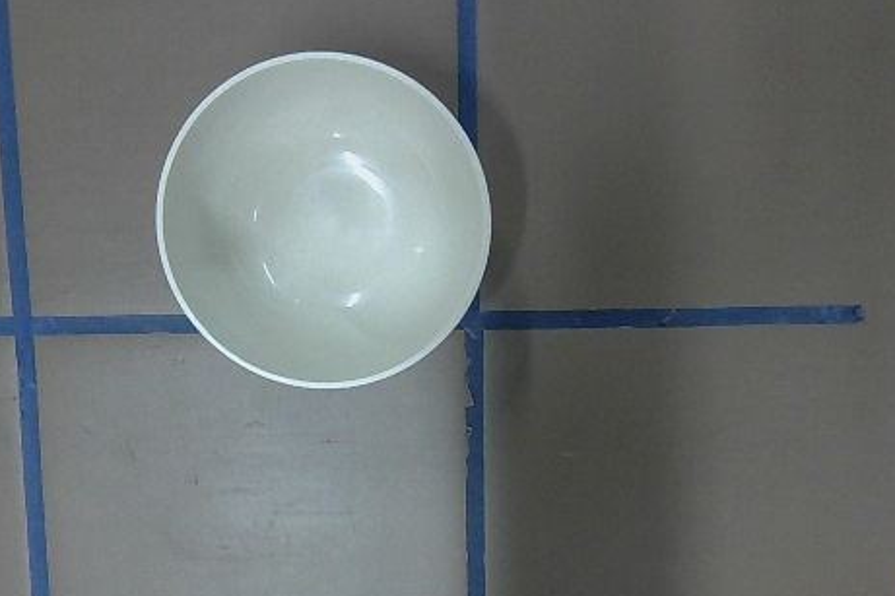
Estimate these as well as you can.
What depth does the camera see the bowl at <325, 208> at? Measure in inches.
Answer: about 18.5 inches
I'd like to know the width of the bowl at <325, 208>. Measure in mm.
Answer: about 150 millimeters
